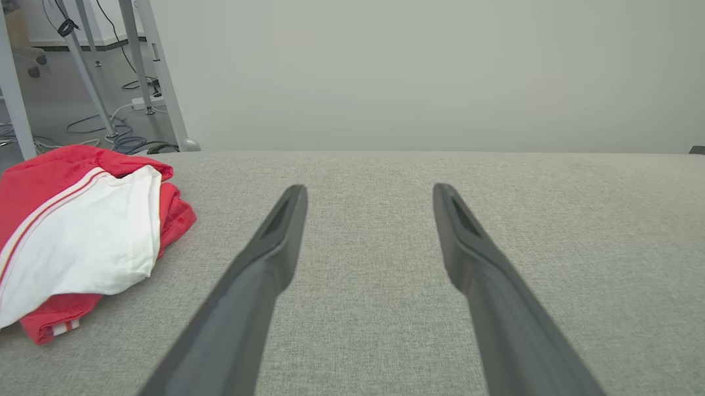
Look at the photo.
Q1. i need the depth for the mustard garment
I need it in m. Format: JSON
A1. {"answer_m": null}

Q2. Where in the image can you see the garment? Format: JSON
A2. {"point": [60, 242]}

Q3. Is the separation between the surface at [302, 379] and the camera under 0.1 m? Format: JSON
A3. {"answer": false}

